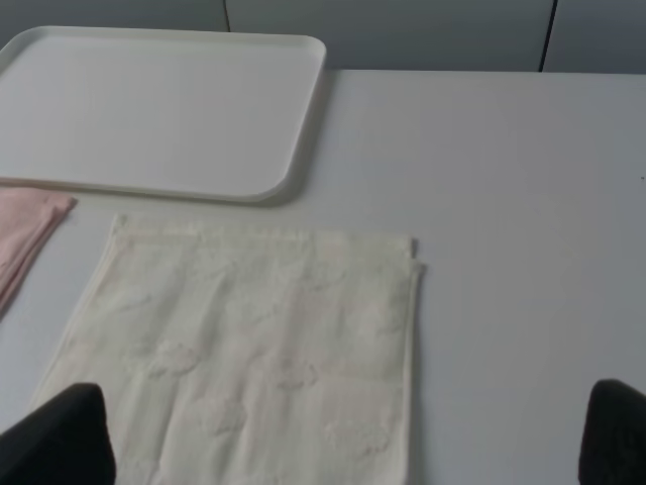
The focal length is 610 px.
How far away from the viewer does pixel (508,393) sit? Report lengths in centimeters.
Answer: It's 37.6 centimeters away.
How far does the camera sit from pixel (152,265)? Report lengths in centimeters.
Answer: Estimated at 46.8 centimeters.
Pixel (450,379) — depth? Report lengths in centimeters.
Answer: 38.4 centimeters, roughly.
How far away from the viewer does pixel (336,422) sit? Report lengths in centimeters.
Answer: I'd say 36.7 centimeters.
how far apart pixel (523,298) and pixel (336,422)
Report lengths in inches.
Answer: Best guess: 6.2 inches.
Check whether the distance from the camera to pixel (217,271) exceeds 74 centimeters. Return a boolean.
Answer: False
